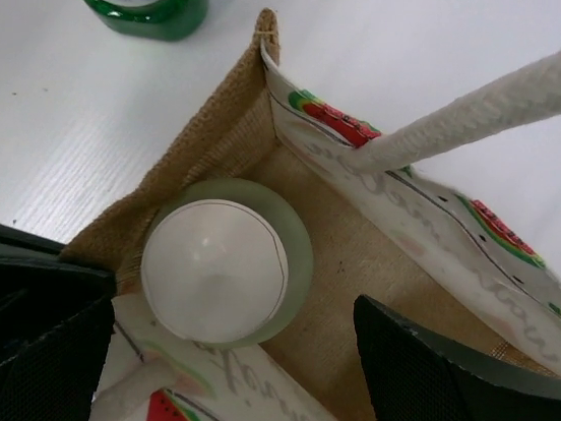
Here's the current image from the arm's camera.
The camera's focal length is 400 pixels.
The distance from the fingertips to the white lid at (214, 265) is 2.9 centimeters.
